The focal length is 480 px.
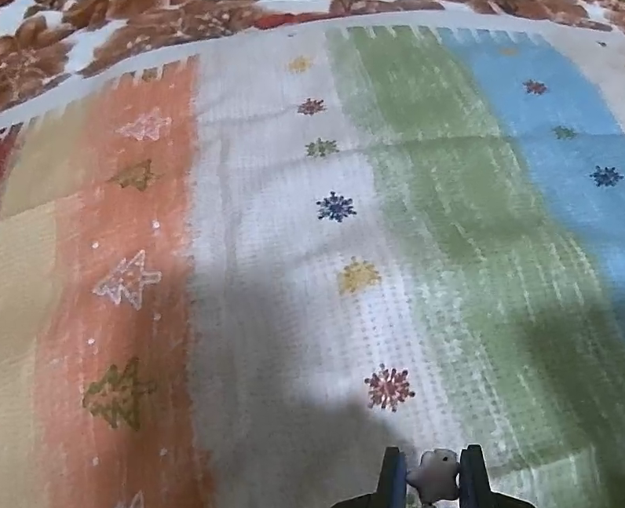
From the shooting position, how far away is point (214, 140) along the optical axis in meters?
0.338

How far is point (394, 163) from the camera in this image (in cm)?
30.8

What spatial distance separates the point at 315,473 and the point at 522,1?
57.5 cm

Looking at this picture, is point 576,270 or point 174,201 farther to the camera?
point 174,201

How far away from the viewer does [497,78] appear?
14.80 inches

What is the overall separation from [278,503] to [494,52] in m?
0.411

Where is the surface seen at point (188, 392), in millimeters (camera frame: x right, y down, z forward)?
(-61, 62, 218)

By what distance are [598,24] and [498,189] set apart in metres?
0.393

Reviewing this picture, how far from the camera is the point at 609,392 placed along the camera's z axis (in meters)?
0.196

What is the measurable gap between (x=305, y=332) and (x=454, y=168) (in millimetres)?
151

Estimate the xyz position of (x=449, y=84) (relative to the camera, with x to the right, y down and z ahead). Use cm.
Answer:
(10.3, -14.2, 36.8)

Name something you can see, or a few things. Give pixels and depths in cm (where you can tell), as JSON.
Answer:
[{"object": "striped cloth", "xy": [502, 221], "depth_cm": 27.0}, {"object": "pale beaded bracelet", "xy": [433, 476]}]

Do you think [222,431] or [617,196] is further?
[617,196]

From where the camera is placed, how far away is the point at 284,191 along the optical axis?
29.7 cm

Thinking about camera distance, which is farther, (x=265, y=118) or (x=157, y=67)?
(x=157, y=67)

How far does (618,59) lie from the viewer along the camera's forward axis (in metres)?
0.421

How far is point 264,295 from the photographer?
9.81 inches

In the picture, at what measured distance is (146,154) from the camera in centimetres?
33.7
